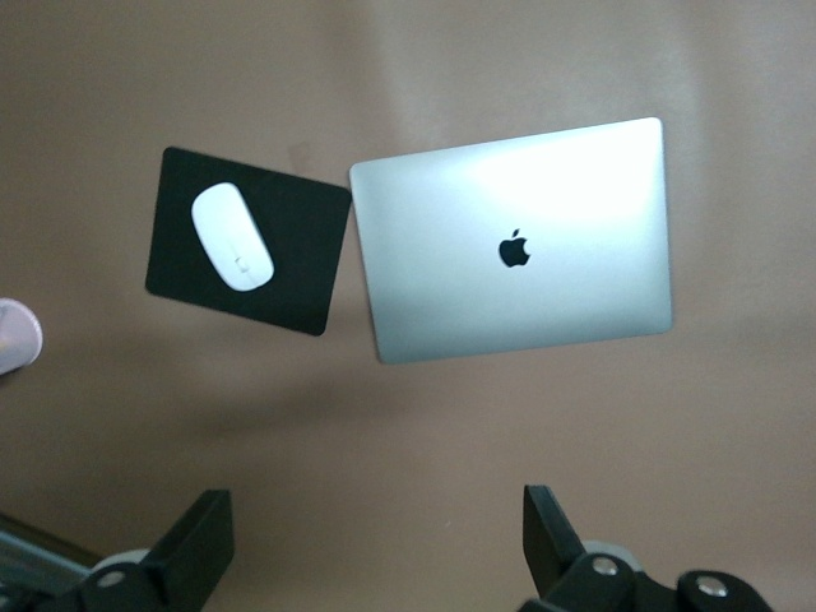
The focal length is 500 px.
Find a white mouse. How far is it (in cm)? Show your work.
Location: (227, 232)
Endpoints: (206, 190), (255, 287)
Size in pixels = sqrt((255 - 206)^2 + (287 - 190)^2) = 109 px
True size: about 11.0 cm
Depth = focal length * true size / size in pixels = 500 * 11.0 / 109 = 50.5 cm
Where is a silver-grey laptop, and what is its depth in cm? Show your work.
Location: (517, 242)
Endpoints: (365, 266), (665, 223)
Size in pixels = sqrt((665 - 365)^2 + (266 - 223)^2) = 303 px
True size: about 30.1 cm
Depth = focal length * true size / size in pixels = 500 * 30.1 / 303 = 49.7 cm
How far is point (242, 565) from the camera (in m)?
0.601
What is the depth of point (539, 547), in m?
0.130
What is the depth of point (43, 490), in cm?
60.6
